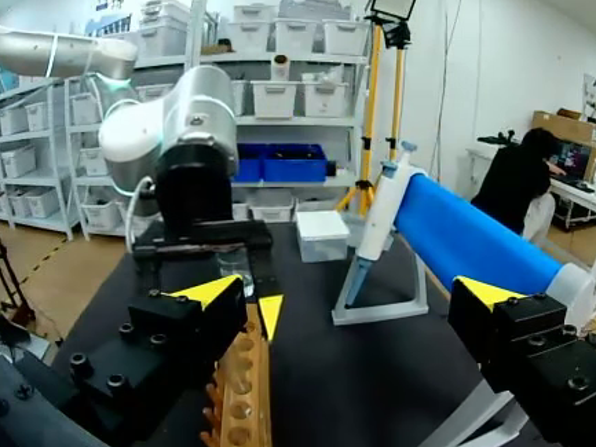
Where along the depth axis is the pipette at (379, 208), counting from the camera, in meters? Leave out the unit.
0.32
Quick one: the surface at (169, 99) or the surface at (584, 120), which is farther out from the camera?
surface at (584, 120)
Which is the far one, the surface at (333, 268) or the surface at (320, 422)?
surface at (333, 268)
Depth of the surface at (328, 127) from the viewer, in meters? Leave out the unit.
2.32
